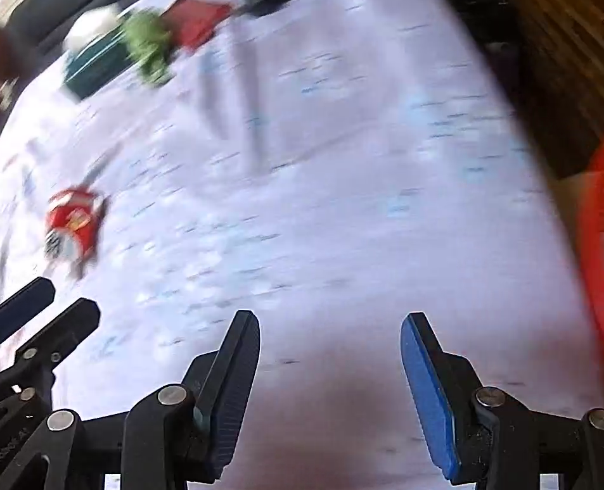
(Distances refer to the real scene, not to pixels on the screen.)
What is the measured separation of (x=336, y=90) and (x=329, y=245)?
14.5cm

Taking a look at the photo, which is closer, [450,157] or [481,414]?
[481,414]

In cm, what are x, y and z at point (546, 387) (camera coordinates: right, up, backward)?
(13.3, -8.2, -17.5)

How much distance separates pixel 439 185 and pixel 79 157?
454mm

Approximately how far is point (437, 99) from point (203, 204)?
210 millimetres

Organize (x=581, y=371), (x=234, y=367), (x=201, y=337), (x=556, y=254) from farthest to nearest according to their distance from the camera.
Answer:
(x=201, y=337), (x=556, y=254), (x=581, y=371), (x=234, y=367)

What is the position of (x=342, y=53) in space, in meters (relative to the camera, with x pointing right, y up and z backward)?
(0.036, 0.180, -0.333)

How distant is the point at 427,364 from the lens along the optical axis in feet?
0.278

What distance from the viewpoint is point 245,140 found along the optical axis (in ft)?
1.094

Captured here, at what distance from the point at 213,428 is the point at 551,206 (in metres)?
0.243

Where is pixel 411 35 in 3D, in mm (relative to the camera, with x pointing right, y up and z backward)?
(97, 189, -305)

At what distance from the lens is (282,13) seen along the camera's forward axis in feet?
1.322

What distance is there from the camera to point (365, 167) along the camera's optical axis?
0.901 feet

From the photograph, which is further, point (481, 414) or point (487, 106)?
point (487, 106)

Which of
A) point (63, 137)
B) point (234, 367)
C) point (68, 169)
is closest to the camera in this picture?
point (234, 367)

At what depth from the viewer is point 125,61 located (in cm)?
49.0

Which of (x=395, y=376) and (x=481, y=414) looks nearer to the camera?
(x=481, y=414)

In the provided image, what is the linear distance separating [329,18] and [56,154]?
435 mm

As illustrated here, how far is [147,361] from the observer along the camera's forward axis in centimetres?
29.0

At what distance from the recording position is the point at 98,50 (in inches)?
18.53

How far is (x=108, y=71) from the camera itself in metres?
0.493

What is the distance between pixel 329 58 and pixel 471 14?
27.10 inches

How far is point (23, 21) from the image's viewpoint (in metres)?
1.272
